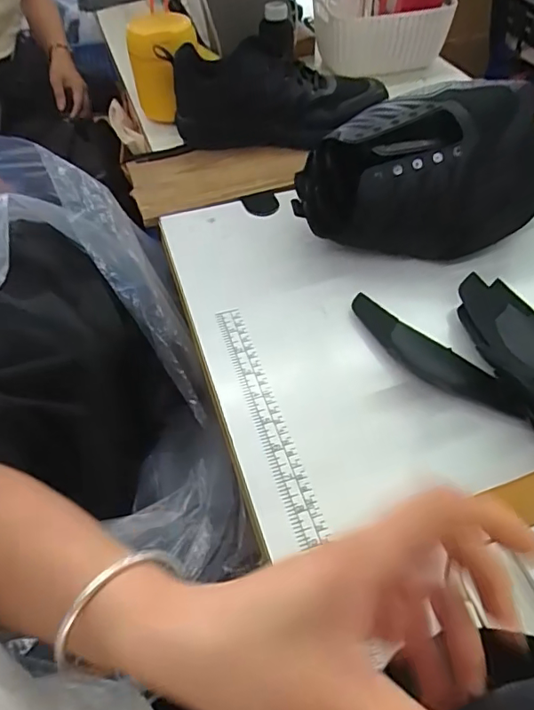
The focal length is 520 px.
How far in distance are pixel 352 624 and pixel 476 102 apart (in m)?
0.461

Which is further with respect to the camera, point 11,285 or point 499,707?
point 11,285

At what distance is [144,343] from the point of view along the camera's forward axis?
55.7 cm

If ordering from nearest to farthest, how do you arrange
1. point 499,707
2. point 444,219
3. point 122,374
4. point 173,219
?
point 499,707 → point 444,219 → point 122,374 → point 173,219

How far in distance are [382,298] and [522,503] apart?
211 millimetres

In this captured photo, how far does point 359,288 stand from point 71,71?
2.774ft

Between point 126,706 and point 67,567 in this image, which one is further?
point 126,706

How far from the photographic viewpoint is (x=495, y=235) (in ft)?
1.663

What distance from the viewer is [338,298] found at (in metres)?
0.490

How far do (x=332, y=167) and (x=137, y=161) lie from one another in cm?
32.4

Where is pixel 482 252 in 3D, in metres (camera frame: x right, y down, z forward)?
(0.218, -0.104, 0.525)

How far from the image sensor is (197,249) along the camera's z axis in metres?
0.560

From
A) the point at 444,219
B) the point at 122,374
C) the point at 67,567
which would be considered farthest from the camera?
the point at 122,374

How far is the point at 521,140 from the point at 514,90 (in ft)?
0.151

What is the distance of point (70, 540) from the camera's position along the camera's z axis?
0.285 meters

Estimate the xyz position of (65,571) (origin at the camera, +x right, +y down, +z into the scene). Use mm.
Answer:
(-106, 114, 281)

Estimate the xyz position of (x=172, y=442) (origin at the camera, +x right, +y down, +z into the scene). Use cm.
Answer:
(-10.8, 10.0, 60.6)

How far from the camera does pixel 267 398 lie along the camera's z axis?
43.3cm

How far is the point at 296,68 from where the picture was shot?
59.5cm

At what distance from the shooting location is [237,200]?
23.19 inches

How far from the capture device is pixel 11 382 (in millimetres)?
419

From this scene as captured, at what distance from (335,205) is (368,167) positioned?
1.73 inches
